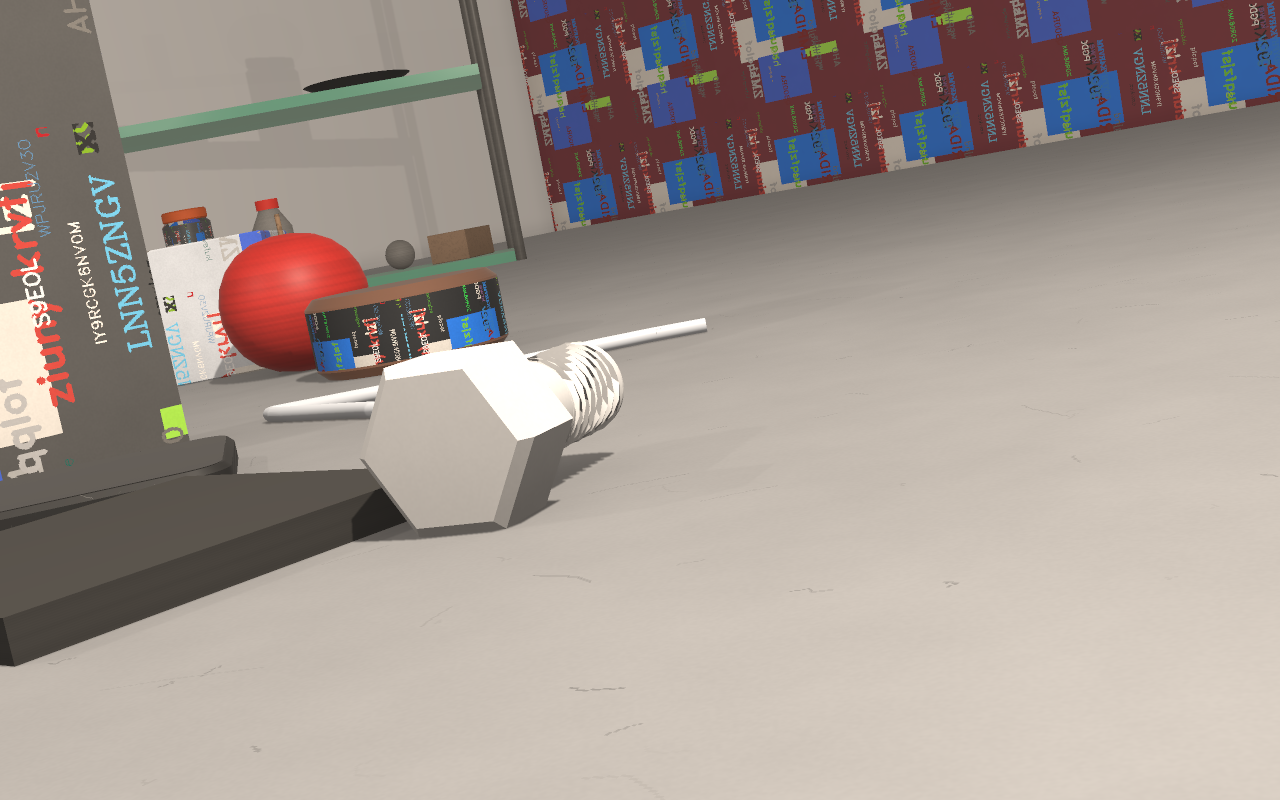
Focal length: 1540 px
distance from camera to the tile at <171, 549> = 10.5 in
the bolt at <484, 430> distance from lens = 10.5 in
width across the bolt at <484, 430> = 1.3 in
